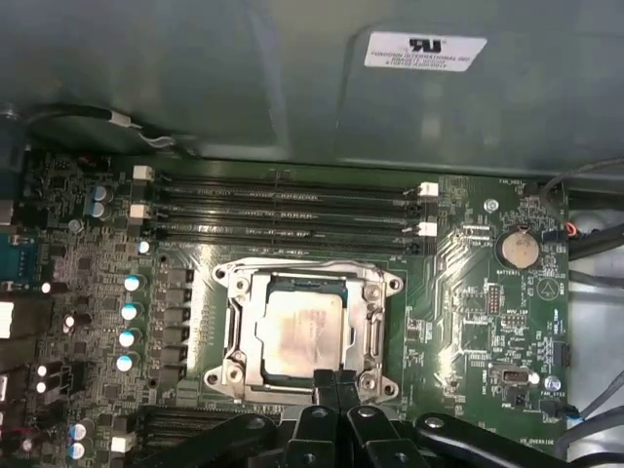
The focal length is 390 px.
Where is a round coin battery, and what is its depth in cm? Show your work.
Pixel: (517, 249)
Edges: (503, 233), (532, 266)
Size in the image = √((532 - 503)² + (266 - 233)²) = 44 px
Actual size ≈ 2.3 cm
Depth = focal length × actual size / size in the image = 390 × 2.3 / 44 = 20.4 cm
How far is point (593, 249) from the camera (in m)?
0.220
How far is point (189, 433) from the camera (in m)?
0.198
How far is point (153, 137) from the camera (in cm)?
19.5
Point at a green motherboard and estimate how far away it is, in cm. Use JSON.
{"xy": [478, 323], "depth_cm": 20.8}
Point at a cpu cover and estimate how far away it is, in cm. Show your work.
Pixel: (375, 323)
Edges: (225, 328), (383, 335)
Size in the image = √((383 - 225)² + (335 - 328)²) = 158 px
Actual size ≈ 8.3 cm
Depth = focal length × actual size / size in the image = 390 × 8.3 / 158 = 20.5 cm
